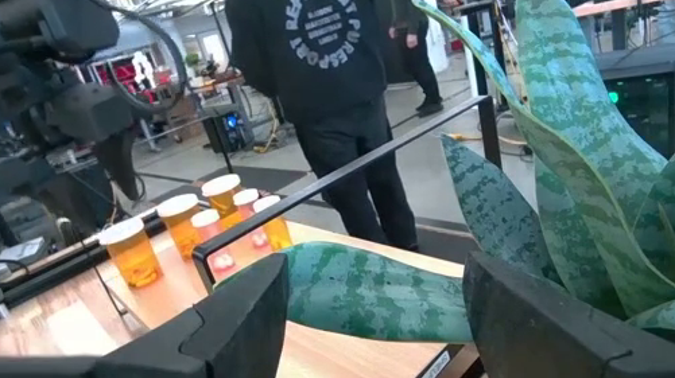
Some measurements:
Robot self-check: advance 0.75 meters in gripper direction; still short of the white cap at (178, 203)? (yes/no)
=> no
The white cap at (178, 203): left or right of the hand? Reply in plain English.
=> In this image, the white cap at (178, 203) sits on the gripper's left.
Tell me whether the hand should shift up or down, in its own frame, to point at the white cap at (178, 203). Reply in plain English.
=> In the gripper's own frame, pointing straight at the white cap at (178, 203) requires the gripper to move down.
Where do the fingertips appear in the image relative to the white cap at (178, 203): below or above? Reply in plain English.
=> In the image, the fingertips are below the white cap at (178, 203).
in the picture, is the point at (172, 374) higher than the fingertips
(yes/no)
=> No.
